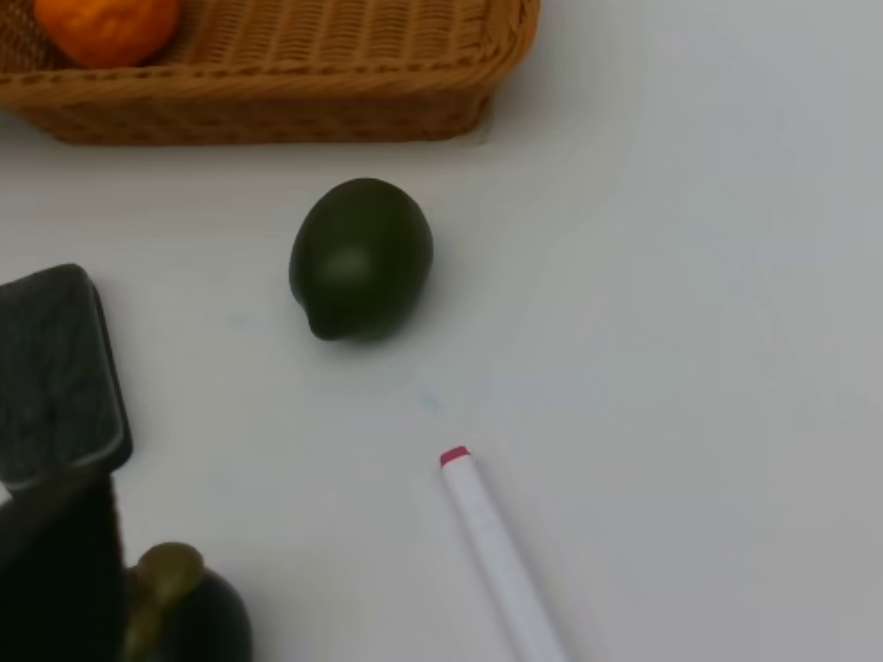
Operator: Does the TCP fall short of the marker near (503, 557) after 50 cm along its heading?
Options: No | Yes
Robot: No
